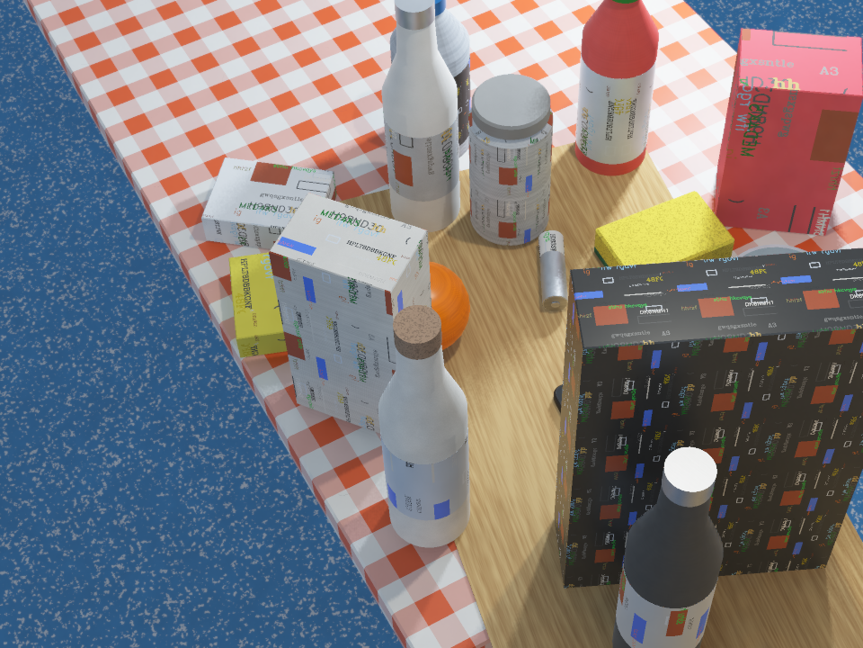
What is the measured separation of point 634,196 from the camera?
4.220 feet

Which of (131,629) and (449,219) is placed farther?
(131,629)

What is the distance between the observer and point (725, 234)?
1.219 metres

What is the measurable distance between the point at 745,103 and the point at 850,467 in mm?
327

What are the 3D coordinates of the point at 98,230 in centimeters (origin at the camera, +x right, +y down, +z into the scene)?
(-56.2, -15.7, 250.7)

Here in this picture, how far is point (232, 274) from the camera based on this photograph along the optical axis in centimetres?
121.7

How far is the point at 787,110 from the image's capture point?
1.148 m

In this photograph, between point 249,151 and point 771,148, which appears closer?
point 771,148

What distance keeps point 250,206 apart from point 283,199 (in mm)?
29

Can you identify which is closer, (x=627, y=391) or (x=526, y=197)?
(x=627, y=391)

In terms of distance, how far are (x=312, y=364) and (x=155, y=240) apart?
4.719 ft

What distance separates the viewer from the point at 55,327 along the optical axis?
93.93 inches

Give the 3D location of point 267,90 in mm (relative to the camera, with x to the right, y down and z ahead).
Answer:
(-153, -217, 1383)

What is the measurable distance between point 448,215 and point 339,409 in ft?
0.704

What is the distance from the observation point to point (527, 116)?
3.771 ft

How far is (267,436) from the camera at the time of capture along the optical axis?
2246mm

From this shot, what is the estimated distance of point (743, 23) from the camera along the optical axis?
9.063 ft
